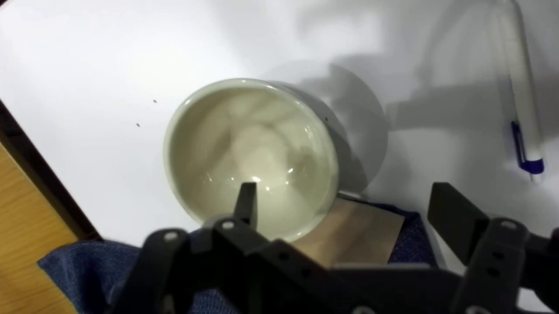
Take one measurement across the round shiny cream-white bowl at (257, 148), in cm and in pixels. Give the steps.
Actual size: about 12.4 cm
Edges: (164, 137), (338, 175)
Apparent size = sqrt((338 - 164)^2 + (175 - 137)^2) = 178 px
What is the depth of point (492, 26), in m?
0.221
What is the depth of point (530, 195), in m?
0.260
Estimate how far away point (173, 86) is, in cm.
27.7
